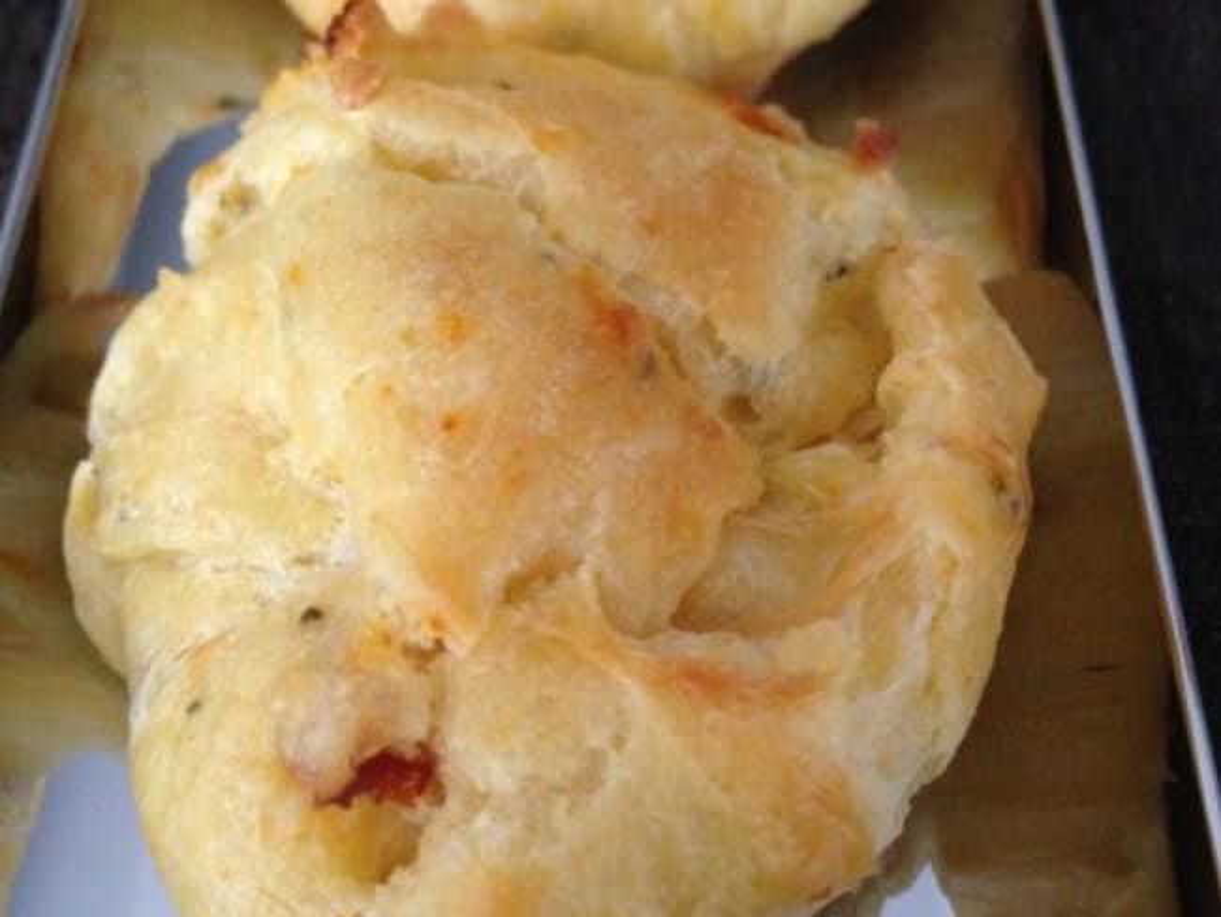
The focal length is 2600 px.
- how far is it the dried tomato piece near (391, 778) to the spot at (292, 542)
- about 0.034 m
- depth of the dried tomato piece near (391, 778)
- about 0.275 m
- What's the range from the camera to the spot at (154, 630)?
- about 0.303 m
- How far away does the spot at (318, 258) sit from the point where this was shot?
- about 0.309 m
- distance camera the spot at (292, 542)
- about 0.295 m
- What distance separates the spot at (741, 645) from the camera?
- about 0.285 m
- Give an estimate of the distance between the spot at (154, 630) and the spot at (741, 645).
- about 0.070 m
